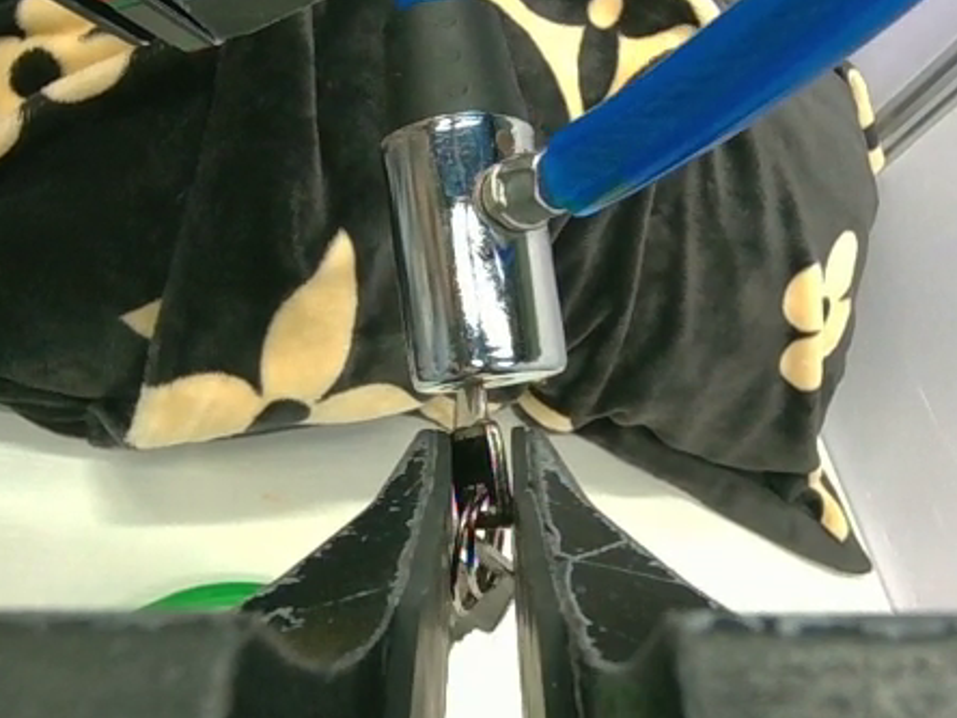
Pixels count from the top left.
Query: What is the depth value of the lock cylinder at <473, 253>? Round it. Reply in plain English.
Result: The range from the camera to the lock cylinder at <473, 253> is 0.14 metres.
